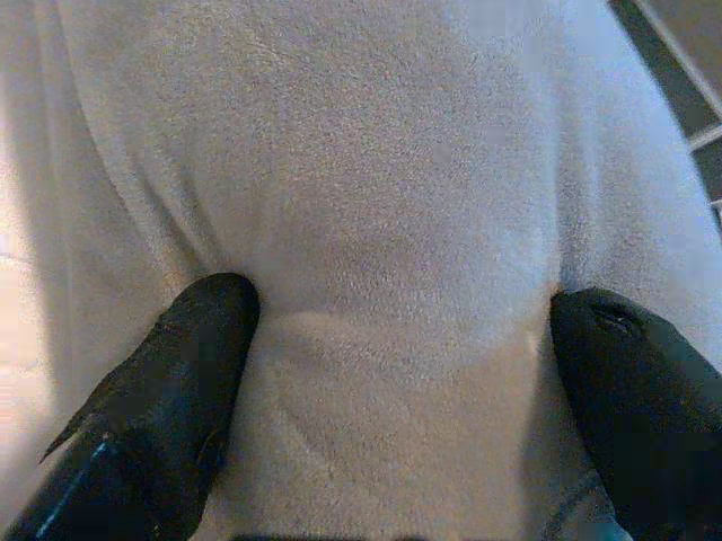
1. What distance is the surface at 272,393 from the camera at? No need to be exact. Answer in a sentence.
I'd say 8 cm.
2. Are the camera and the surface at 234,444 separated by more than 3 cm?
yep
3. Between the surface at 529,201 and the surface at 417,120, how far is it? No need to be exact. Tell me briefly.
Around 3 cm, point to point.
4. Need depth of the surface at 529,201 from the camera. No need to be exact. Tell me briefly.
9 cm, roughly.
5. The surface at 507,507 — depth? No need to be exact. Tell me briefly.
About 8 cm from the camera.
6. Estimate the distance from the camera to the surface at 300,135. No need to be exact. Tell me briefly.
8 cm from the camera.
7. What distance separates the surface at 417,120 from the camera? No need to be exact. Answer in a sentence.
It's roughly 8 cm from the lens.
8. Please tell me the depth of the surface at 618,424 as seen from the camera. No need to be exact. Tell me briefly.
Estimated at 7 cm.
